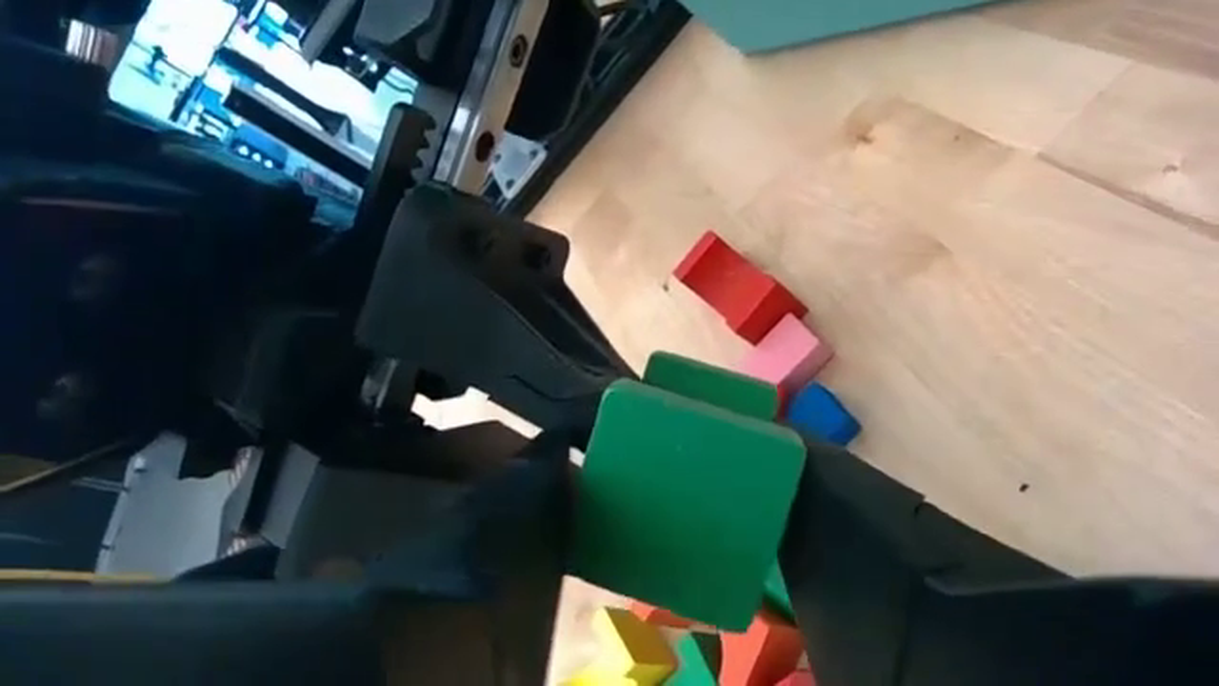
From the lens, the green block @ (692, 469) is about 87 millimetres away.
The green block @ (692, 469) is roughly 29 millimetres across.
